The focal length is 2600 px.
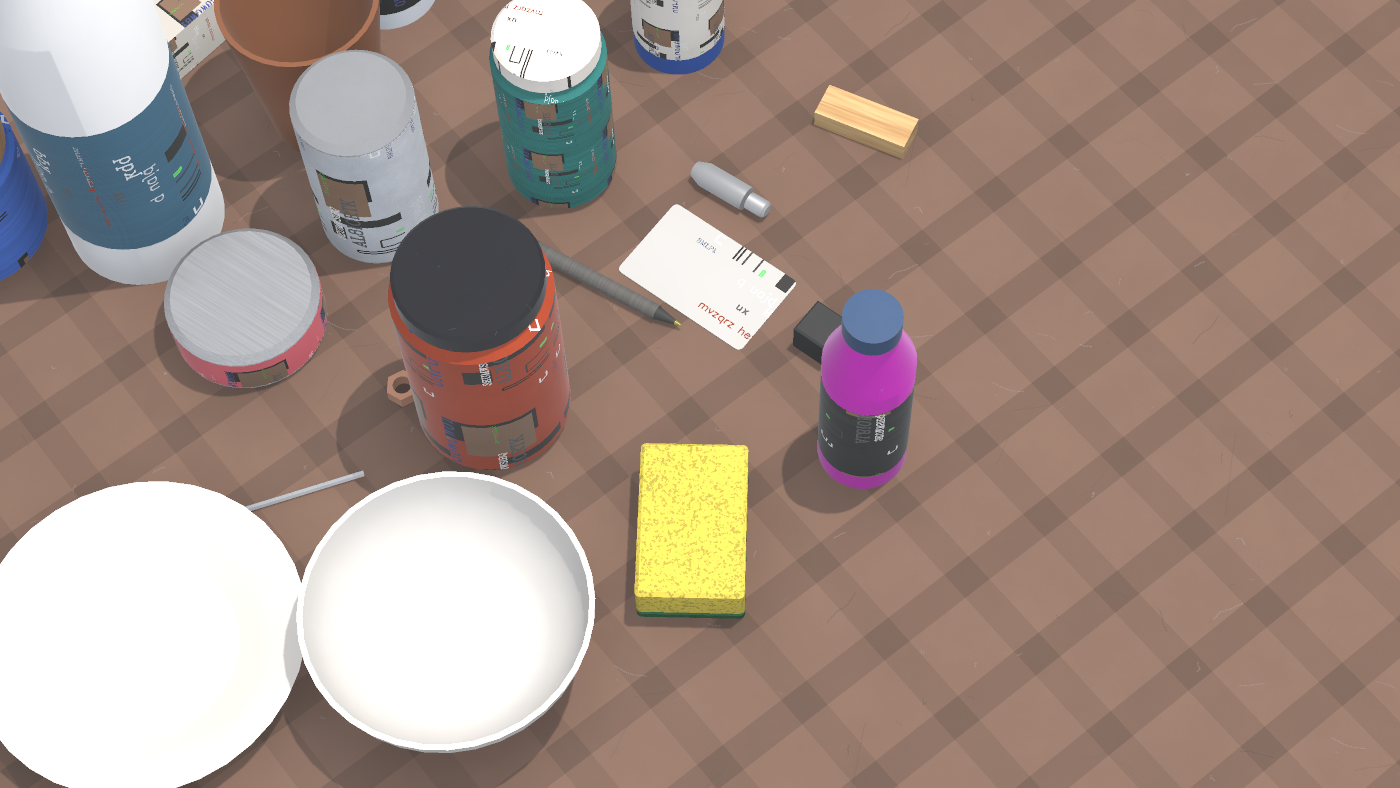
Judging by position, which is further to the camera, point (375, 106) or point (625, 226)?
point (625, 226)

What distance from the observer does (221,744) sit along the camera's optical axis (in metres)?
1.315

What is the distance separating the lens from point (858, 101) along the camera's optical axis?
1.482 meters

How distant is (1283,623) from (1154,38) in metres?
0.366

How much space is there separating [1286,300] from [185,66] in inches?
25.26

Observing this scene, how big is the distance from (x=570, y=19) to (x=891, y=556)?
1.080 ft

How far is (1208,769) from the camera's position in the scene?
4.318ft

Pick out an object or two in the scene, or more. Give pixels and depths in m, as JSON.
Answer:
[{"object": "jar", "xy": [553, 101], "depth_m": 1.366}, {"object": "bottle", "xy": [866, 392], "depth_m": 1.290}]

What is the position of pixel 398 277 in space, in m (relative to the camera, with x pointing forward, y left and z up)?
(1.281, 0.148, 0.057)

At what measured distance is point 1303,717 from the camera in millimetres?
1327

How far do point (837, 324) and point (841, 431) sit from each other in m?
0.094

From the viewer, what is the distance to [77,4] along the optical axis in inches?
48.74

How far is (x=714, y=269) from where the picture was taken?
1449 mm

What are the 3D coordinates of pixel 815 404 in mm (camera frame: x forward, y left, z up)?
(1412, -63, -6)

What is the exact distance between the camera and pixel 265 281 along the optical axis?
4.635 ft

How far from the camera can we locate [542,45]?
4.458ft

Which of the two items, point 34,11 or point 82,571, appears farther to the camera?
point 82,571
